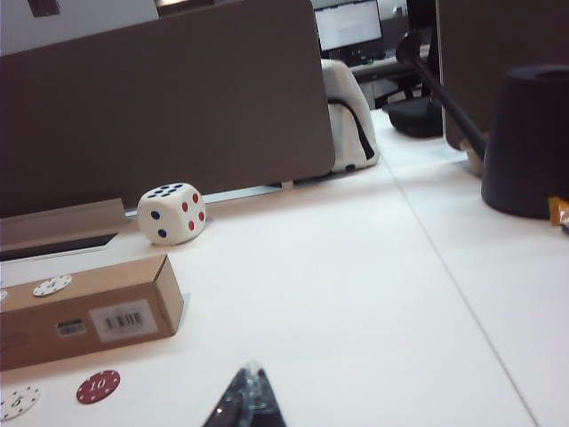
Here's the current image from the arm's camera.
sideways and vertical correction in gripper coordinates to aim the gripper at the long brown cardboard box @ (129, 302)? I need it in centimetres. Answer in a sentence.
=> You'd move 15.7 cm left and 20.9 cm down.
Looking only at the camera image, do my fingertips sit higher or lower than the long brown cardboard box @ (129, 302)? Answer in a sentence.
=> The fingertips are lower in the camera image.
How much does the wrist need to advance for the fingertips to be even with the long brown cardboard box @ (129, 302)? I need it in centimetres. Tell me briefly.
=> About 23.5 cm, forward only.
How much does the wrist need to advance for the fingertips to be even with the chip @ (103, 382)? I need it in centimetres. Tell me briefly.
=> About 17.3 cm, forward only.
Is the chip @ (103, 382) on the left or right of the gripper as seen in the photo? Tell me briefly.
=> Hmm, left.
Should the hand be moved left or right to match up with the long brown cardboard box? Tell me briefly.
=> Left, no doubt.
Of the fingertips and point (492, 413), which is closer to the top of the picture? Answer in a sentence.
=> The fingertips are closer to the top edge than point (492, 413).
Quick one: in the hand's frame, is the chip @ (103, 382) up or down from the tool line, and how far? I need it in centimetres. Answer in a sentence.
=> Move the gripper 25.0 cm down.
